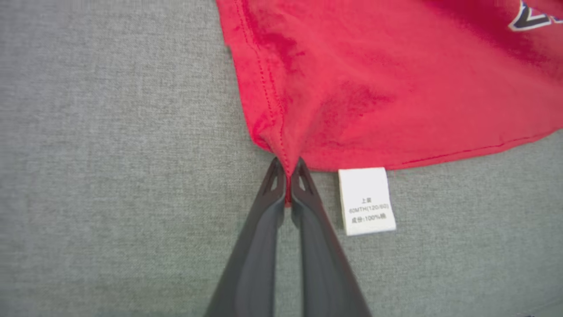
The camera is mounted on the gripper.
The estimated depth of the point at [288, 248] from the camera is 11.1 centimetres.
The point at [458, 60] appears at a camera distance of 15.1 centimetres.
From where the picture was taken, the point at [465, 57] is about 15.3 centimetres away.
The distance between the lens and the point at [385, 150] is 12.8 centimetres.
